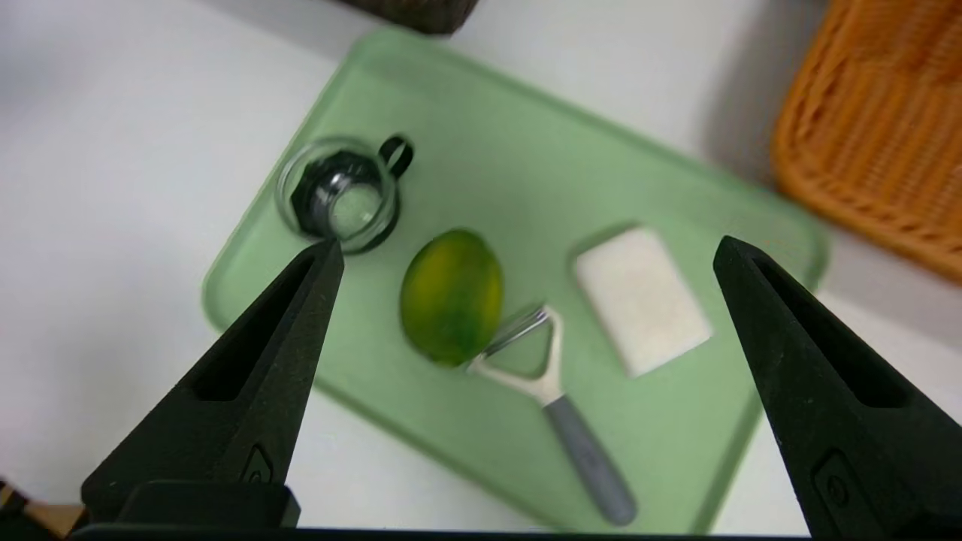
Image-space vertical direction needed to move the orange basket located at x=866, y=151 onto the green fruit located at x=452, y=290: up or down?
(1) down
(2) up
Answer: (1) down
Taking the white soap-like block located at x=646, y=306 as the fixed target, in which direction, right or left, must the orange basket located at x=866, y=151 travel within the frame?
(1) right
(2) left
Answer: (2) left
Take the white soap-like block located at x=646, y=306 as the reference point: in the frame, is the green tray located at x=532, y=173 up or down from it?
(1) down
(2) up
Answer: (2) up
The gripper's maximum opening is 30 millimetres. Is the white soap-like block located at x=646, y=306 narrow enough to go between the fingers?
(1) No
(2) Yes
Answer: (1) No
